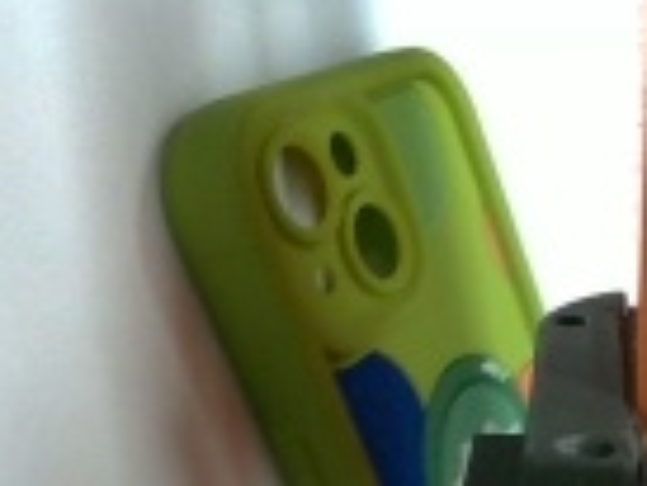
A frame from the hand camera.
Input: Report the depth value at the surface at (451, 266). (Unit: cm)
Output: That's 18.7 cm.
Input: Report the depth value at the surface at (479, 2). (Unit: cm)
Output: That's 24.3 cm.
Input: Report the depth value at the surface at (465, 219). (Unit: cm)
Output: That's 19.5 cm.
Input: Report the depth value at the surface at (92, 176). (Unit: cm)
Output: That's 14.1 cm.
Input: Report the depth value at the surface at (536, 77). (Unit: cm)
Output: That's 26.1 cm.
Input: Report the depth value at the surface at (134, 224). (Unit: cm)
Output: That's 14.5 cm.
